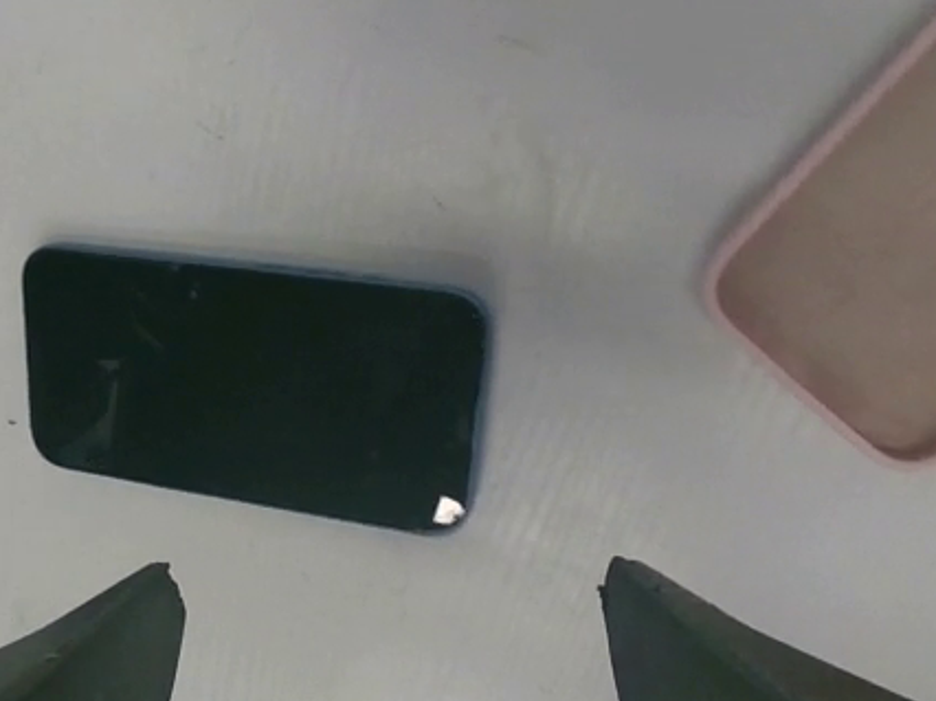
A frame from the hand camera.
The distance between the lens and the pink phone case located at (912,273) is 0.203 m.
